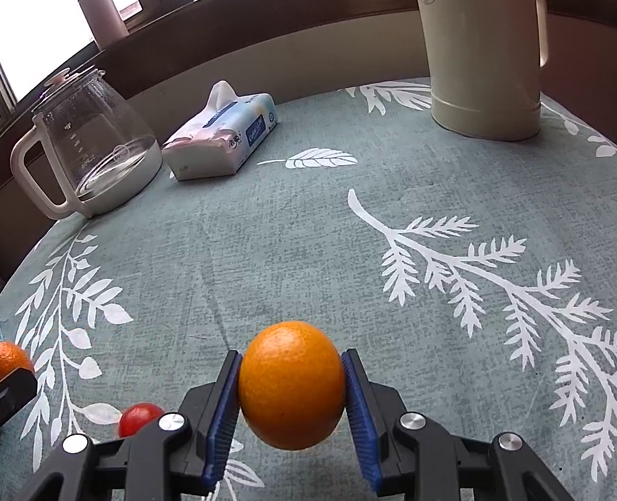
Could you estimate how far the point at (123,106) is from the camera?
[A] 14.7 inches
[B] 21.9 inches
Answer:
A
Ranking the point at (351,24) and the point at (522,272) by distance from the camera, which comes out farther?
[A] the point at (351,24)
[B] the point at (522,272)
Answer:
A
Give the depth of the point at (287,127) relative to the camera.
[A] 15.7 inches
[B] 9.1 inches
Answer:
A
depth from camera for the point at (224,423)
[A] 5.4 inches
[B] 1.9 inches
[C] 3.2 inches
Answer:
C
